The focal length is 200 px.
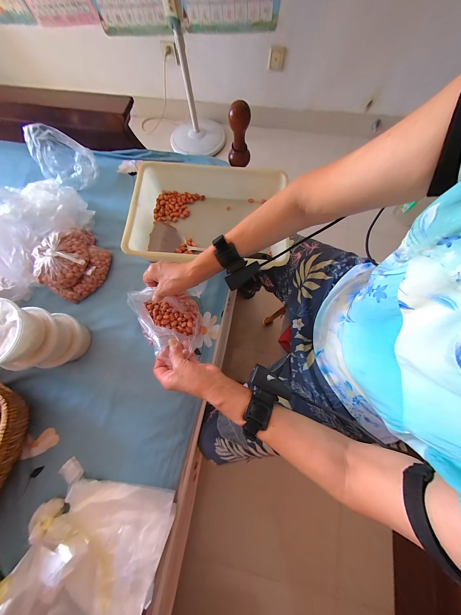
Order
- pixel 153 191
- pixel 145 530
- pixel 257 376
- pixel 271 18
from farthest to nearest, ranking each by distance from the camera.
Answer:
pixel 271 18 → pixel 153 191 → pixel 145 530 → pixel 257 376

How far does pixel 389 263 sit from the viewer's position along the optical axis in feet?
0.84

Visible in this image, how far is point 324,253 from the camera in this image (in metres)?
0.48

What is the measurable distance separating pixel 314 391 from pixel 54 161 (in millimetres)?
927

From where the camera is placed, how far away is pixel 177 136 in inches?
52.48

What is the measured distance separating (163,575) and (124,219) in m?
0.82

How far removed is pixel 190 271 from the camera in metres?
0.34

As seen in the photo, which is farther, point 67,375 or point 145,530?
point 67,375

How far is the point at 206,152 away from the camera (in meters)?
1.46

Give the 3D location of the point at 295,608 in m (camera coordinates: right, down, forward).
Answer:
(0.313, 1.451, 0.943)

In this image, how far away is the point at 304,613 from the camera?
944 mm

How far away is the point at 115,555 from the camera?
0.34 metres

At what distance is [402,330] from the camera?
224 millimetres

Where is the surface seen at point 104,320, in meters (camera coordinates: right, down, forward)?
(-0.315, 0.033, 0.490)

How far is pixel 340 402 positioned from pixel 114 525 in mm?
478

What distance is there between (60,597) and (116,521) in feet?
0.49

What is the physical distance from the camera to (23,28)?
45.11 inches

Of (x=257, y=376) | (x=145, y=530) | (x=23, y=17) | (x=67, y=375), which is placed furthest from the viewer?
(x=23, y=17)

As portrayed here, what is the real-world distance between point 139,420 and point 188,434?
0.368 ft

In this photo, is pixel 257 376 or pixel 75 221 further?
pixel 75 221

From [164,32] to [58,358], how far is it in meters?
1.72

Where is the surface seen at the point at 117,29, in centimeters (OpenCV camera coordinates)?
(-61.0, -150.0, 105.7)

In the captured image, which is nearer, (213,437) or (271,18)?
(213,437)
